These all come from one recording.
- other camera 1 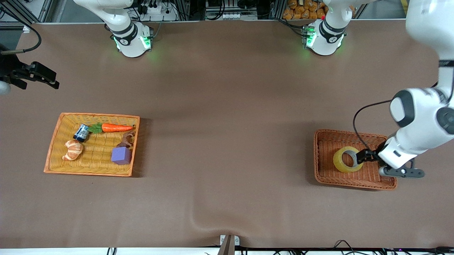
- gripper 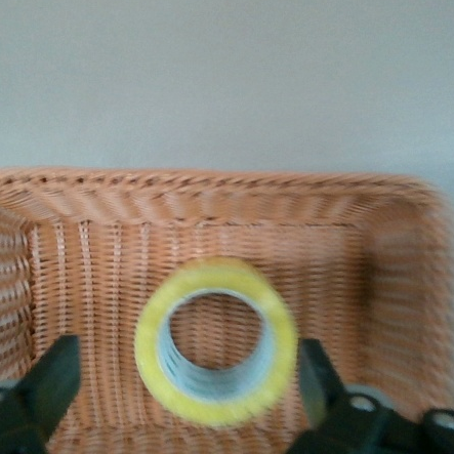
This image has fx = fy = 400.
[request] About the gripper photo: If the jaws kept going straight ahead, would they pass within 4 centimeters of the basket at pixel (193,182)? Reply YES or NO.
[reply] NO.
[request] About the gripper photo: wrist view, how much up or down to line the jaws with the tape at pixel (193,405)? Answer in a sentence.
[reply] The up/down move of the end effector in its own frame that lines it up with the tape at pixel (193,405) is 8.4 centimeters down.
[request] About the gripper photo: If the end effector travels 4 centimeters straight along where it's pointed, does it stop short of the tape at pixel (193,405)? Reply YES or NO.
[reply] YES.
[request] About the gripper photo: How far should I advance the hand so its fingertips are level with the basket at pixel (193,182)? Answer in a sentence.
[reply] Counting only the direction the gripper points, the basket at pixel (193,182) is ahead of the jaw tips by 11.2 centimeters.
